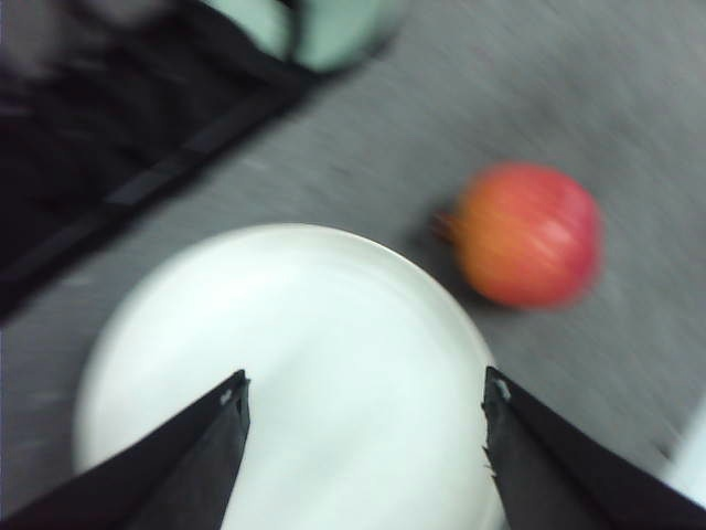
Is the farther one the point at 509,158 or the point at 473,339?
the point at 509,158

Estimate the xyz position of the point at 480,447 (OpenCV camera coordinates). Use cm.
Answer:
(6.2, 10.0, 27.4)

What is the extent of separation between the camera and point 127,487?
7.7cm

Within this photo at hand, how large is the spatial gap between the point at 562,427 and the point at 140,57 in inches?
13.16

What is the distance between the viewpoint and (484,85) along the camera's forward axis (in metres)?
0.39

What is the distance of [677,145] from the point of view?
0.38m

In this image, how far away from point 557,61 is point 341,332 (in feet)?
0.94

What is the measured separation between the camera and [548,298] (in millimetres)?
267

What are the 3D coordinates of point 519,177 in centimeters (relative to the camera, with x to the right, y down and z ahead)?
(8.2, -4.7, 27.2)

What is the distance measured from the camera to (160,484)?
7.9 cm

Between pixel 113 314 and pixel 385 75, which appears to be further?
pixel 385 75

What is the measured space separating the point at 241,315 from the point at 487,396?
19.6 cm

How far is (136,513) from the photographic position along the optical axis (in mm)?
73

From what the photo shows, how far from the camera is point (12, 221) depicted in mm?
275

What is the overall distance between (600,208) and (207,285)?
0.27 metres

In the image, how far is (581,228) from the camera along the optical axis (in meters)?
0.26

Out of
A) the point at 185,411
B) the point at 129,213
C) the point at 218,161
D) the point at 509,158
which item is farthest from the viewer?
the point at 509,158

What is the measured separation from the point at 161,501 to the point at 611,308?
306 mm

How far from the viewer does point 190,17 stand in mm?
342

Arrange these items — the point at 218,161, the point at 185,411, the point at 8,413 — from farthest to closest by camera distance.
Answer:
1. the point at 218,161
2. the point at 8,413
3. the point at 185,411

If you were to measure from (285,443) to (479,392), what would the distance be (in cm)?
11.0

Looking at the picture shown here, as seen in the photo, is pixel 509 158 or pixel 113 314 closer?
pixel 113 314

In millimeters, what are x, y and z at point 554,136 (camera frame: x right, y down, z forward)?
(139, -95, 374)
